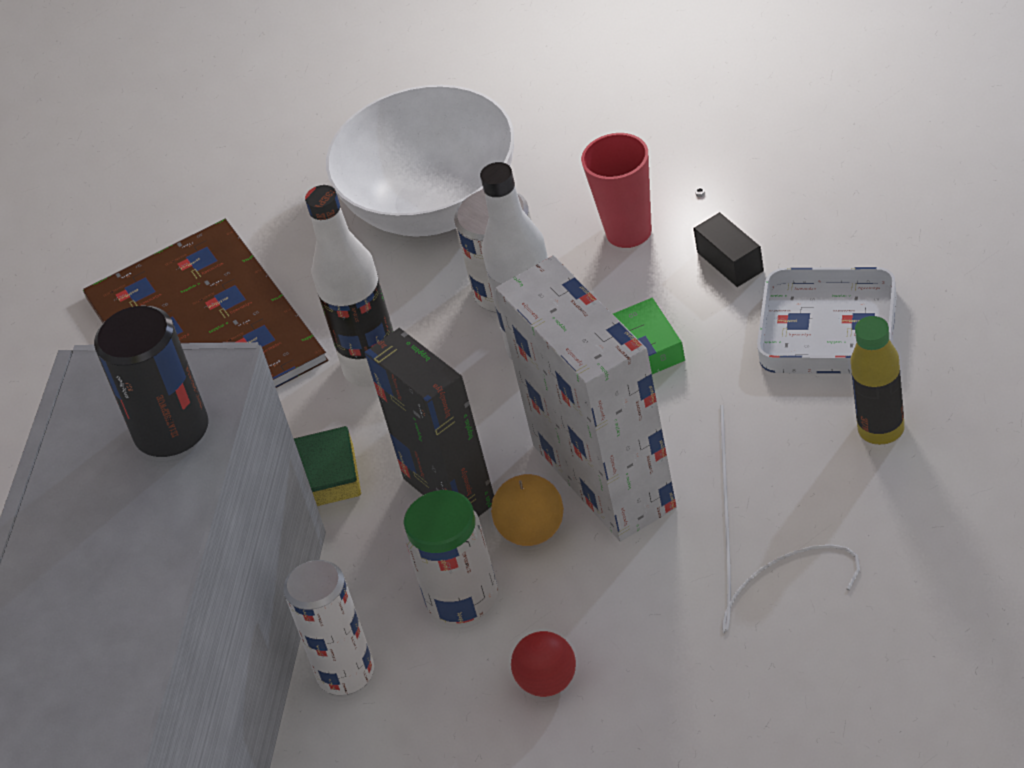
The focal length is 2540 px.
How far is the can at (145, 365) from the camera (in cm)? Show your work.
Physical size ≈ 13.2 cm
Edges: (123, 309), (180, 452)
Size in the image = √((180 − 123)² + (452 − 309)²) = 154 px
Distance from the camera = focal length × physical size / size in the image = 2540 × 13.2 / 154 = 217.7 cm
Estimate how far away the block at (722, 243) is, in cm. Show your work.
Physical size ≈ 7.6 cm
Edges: (700, 224), (757, 274)
Size in the image = √((757 − 700)² + (274 − 224)²) = 76 px
Distance from the camera = focal length × physical size / size in the image = 2540 × 7.6 / 76 = 254.0 cm
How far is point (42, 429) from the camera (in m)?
2.178
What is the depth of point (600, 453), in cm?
223.1
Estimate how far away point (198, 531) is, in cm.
206.9
